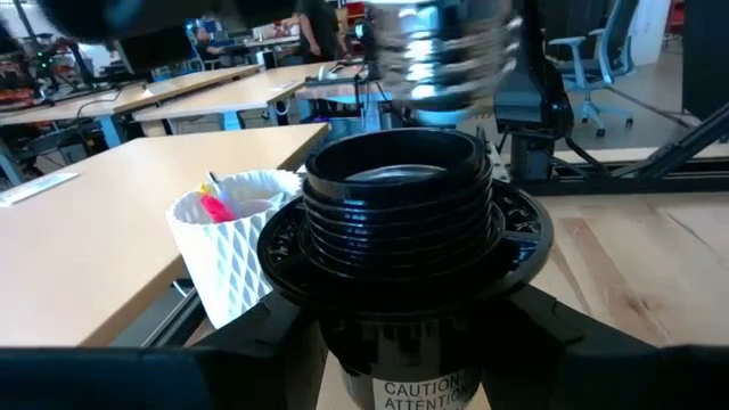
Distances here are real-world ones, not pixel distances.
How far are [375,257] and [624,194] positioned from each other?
1.761 ft

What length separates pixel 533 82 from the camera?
0.436 m

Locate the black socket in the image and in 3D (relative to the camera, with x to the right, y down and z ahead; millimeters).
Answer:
(398, 187), at (6, -4, 69)

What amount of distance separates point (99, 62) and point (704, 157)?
4192 mm

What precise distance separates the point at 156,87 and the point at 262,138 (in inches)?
75.71

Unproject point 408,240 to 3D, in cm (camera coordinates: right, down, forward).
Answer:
(0.8, 0.6, 7.2)

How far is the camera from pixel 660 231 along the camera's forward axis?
0.403 m

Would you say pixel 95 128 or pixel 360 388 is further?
pixel 95 128

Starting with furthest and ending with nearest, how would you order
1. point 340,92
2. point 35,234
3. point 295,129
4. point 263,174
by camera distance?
point 340,92
point 295,129
point 35,234
point 263,174

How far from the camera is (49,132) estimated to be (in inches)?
104.84

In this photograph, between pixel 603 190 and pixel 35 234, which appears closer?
pixel 603 190

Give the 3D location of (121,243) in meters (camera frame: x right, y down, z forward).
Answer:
(-0.389, 0.055, 0.579)

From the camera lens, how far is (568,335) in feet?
0.200

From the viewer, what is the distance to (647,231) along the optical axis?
40.6 cm

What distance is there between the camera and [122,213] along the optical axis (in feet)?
2.248

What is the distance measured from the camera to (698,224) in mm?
408

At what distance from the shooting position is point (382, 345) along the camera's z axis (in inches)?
3.06

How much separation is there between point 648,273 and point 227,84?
261.3 centimetres
